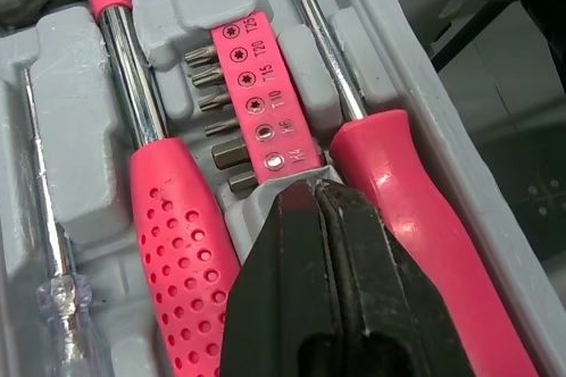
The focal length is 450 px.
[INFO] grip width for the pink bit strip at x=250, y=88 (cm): 1.5
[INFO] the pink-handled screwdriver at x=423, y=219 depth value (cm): 9.5
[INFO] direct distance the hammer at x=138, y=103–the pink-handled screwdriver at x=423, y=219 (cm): 7.4
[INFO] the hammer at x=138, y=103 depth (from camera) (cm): 11.4
